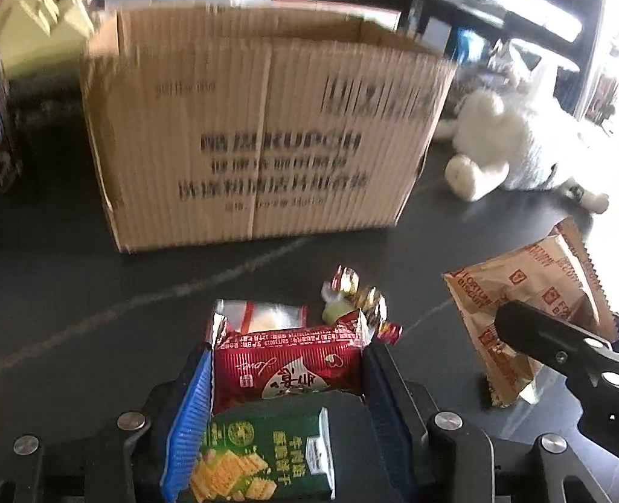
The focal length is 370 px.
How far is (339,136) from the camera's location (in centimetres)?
23.0

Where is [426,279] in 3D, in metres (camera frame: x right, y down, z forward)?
(0.095, 0.023, 0.291)

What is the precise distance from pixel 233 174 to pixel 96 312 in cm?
13.2

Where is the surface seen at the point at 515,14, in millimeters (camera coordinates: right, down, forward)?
(1010, -1136, 1317)

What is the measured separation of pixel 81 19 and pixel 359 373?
44.1cm

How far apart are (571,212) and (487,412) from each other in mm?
361

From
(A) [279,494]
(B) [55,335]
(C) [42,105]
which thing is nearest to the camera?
(A) [279,494]

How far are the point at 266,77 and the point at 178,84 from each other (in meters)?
0.047

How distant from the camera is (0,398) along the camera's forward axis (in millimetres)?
161

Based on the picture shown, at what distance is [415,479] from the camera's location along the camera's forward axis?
0.202 feet

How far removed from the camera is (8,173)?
10.48 inches

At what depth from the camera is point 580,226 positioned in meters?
0.408

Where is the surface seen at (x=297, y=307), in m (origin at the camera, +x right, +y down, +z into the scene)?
(-0.008, 0.038, 0.254)

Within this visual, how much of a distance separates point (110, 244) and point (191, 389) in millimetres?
216

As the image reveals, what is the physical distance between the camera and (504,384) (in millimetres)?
139

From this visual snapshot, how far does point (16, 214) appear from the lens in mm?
258

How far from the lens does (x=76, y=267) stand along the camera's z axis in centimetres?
23.8

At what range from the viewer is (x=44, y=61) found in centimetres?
28.7

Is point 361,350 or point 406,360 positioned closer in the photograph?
point 361,350

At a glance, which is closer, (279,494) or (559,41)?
(279,494)

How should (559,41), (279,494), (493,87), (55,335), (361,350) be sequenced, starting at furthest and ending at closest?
(559,41) > (493,87) > (55,335) > (279,494) > (361,350)

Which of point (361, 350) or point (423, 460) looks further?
point (361, 350)

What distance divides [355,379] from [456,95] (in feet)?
1.913
